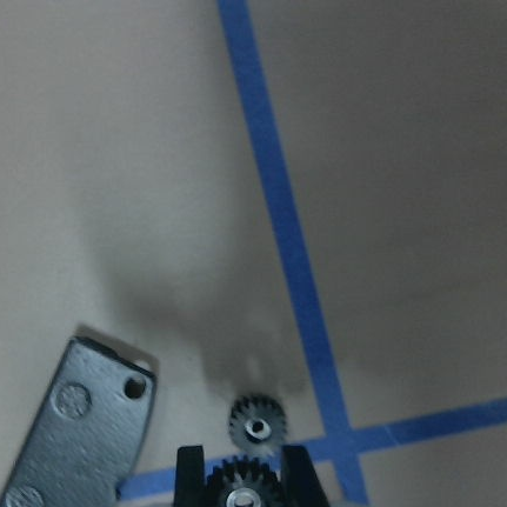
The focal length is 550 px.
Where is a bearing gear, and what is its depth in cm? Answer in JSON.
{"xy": [258, 417], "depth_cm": 20.5}
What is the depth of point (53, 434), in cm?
20.6
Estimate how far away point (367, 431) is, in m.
0.22
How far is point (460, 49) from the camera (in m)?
0.19
